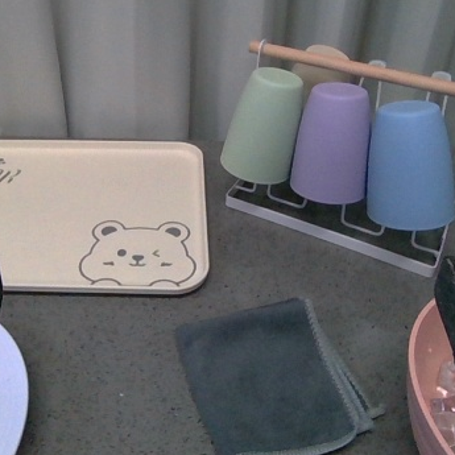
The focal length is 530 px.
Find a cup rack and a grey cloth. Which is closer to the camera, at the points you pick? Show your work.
Cup rack: pixel (342, 224), depth ≈ 56.3 cm
Grey cloth: pixel (277, 398), depth ≈ 38.9 cm
Comparison: 38.9 < 56.3
Closer: grey cloth
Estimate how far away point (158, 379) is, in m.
0.411
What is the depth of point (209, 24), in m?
0.694
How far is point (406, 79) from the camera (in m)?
0.505
